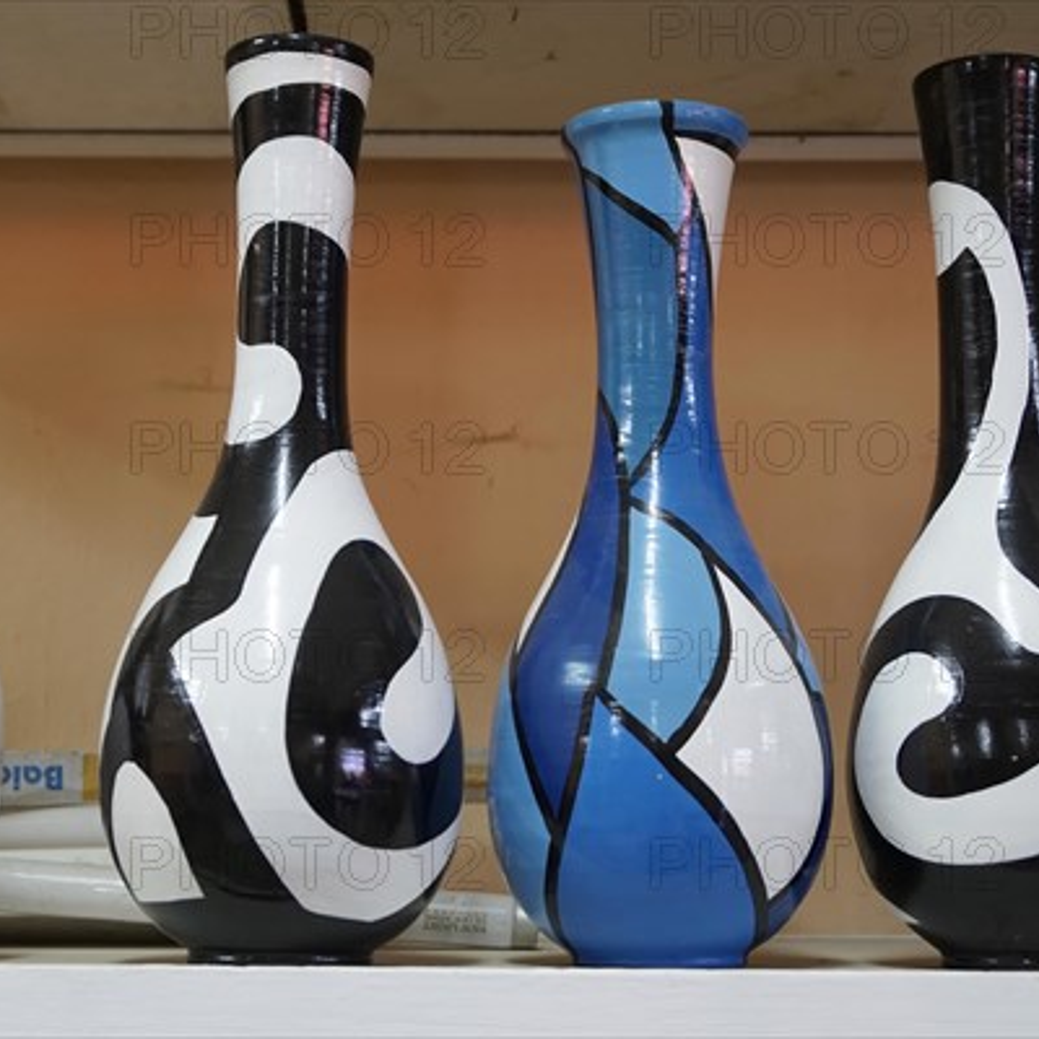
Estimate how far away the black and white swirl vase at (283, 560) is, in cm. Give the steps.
Endpoints: (283, 34), (283, 964)
Physical span ≈ 28.2 cm
Span in pixels = 964 - 34 = 930 px
Focal length ≈ 2070 px
Distance from the camera = focal length · physical span / span in pixels = 2070 · 28.2 / 930 = 62.8 cm
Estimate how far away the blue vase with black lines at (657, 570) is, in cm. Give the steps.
Endpoints: (662, 102), (657, 967)
Physical span ≈ 26.5 cm
Span in pixels = √((662 - 657)² + (967 - 102)²) = 865 px
Distance from the camera = focal length · physical span / span in pixels = 2070 · 26.5 / 865 = 63.4 cm
